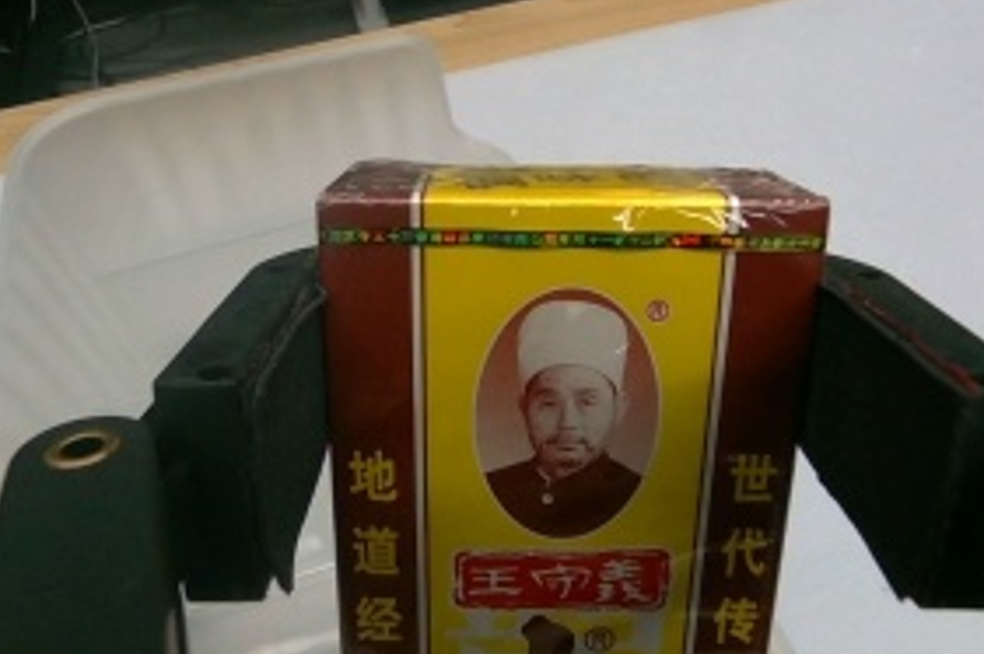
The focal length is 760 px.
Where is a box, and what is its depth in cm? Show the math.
Location: (572, 302)
Edges: (330, 419), (796, 419)
Size in the image = 796 - 330 = 466 px
Physical size: about 5.4 cm
Distance = focal length * physical size / size in the image = 760 * 5.4 / 466 = 8.8 cm
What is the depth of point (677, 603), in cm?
9.2
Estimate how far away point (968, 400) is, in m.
0.064
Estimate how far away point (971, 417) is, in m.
0.064
